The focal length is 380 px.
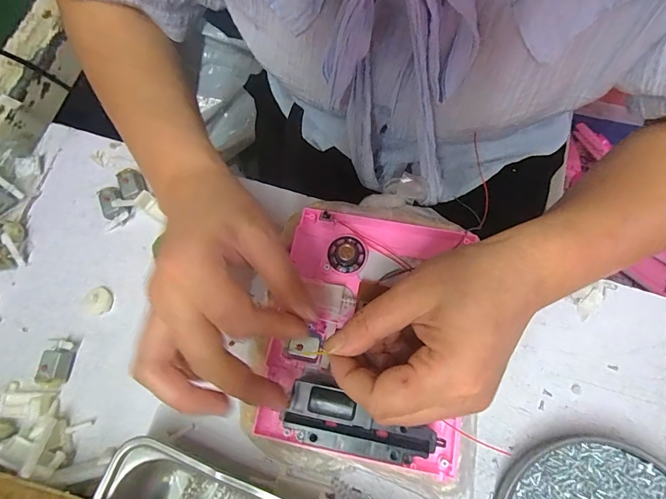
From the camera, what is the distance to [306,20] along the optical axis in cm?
23.8

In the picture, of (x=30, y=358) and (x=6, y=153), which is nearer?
(x=30, y=358)

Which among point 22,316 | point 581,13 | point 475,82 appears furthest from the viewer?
point 22,316

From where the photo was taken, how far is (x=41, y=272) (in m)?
0.331

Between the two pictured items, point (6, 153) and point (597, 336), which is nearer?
point (597, 336)

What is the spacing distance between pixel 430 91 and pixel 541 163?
0.976 ft

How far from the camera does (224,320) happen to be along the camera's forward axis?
0.189m

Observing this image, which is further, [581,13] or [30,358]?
[30,358]

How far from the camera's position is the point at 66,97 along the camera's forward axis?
422 millimetres

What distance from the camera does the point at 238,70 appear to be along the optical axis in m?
0.818

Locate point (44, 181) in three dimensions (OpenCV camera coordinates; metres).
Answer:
(-0.271, -0.064, 0.356)

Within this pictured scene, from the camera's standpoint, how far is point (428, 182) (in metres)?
0.298

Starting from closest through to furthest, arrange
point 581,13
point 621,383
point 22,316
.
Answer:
point 581,13 → point 621,383 → point 22,316

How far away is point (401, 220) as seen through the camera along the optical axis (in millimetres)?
293

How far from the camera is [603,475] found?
0.846 ft

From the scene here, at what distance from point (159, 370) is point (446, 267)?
0.531ft

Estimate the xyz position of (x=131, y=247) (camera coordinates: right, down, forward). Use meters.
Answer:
(-0.177, -0.001, 0.335)

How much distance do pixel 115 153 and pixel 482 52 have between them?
12.86 inches

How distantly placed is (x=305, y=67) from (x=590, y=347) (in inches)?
11.85

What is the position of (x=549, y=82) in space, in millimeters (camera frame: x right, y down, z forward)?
(138, -106, 242)

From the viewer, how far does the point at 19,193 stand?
0.347 m

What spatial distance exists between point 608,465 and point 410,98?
287 mm

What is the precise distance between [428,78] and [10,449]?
37.9cm
